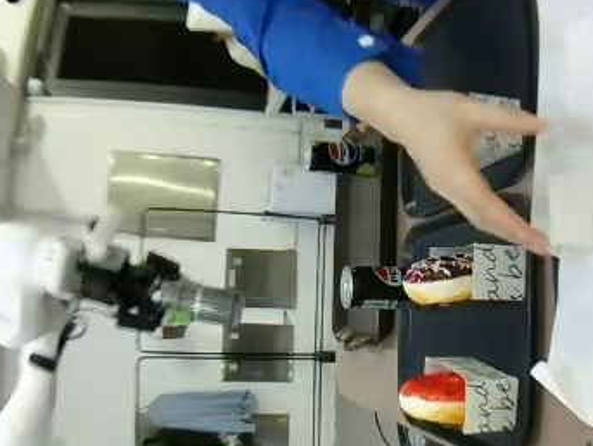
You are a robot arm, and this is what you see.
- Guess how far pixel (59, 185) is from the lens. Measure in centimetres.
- Close to 433.7 centimetres.
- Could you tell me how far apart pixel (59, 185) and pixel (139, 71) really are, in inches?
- Looks like 39.9 inches.
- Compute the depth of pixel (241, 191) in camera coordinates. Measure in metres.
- About 4.493 metres.
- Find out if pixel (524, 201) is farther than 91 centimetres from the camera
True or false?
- False
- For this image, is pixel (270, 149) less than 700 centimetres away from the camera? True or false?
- True
